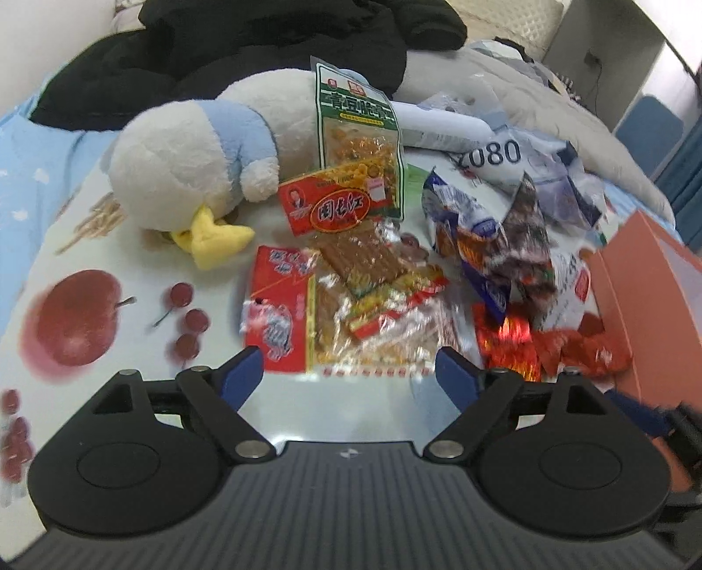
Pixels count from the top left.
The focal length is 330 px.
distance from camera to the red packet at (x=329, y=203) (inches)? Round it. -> The camera is 10 inches from the red packet at (x=329, y=203).
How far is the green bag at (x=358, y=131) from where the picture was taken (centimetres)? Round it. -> 27 centimetres or so.
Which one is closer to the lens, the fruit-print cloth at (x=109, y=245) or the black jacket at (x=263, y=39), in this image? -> The fruit-print cloth is closest.
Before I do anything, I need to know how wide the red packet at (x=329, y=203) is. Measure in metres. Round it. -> It's about 0.05 metres across.
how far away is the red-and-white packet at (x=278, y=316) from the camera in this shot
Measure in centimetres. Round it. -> The depth is 23 centimetres.
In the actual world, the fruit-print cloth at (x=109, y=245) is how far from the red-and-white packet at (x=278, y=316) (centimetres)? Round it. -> I'd say 16 centimetres.
